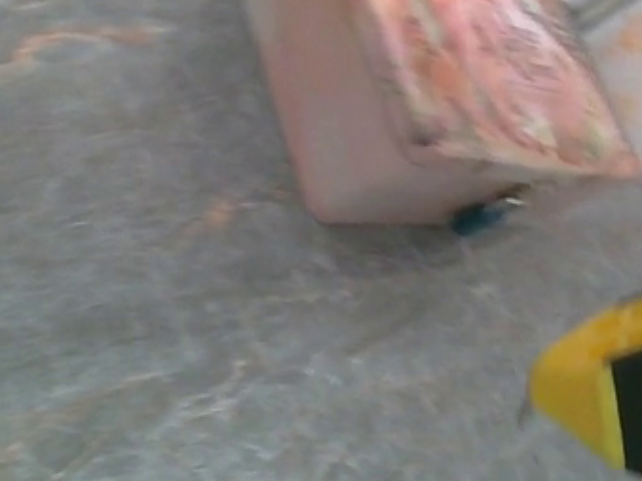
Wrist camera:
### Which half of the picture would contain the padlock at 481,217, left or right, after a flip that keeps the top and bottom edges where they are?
left

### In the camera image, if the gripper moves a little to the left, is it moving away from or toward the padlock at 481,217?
away from

